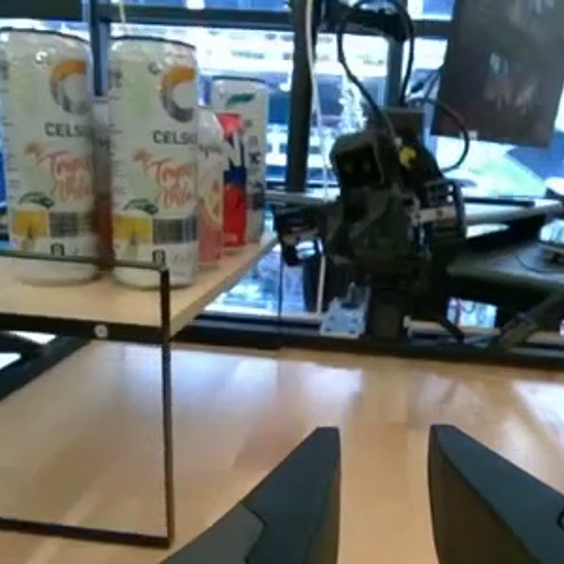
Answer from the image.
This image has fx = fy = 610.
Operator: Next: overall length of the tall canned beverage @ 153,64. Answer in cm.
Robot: 13.4cm
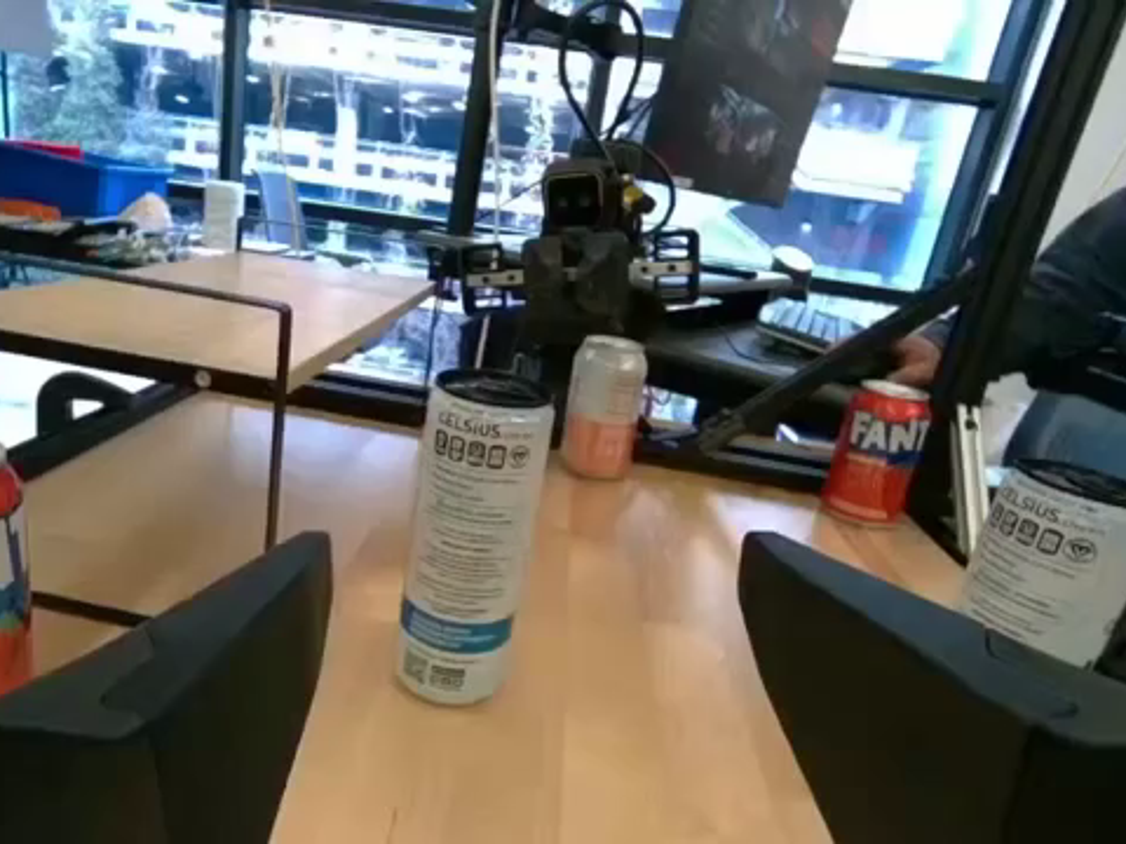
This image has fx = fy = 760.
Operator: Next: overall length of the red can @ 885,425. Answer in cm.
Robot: 12.2cm
